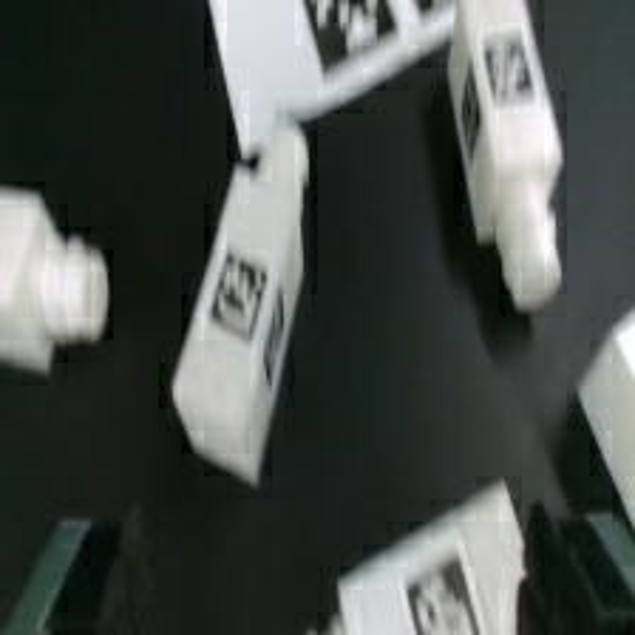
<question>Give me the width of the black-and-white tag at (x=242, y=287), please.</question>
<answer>about 1.8 cm</answer>
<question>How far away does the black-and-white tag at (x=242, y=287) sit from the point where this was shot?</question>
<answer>about 18.3 cm</answer>
